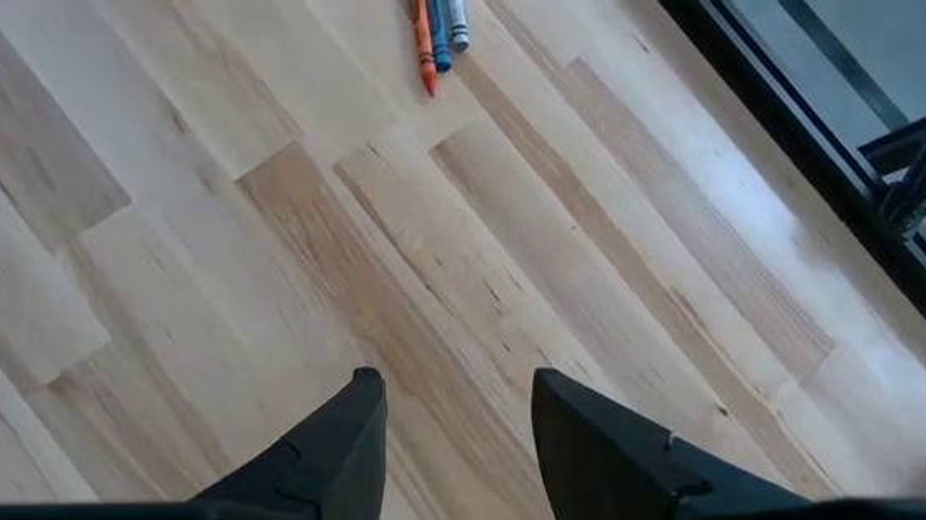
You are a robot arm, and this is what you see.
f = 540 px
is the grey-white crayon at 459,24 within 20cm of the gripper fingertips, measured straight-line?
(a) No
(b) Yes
(a) No
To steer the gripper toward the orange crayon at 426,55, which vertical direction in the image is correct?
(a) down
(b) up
(b) up
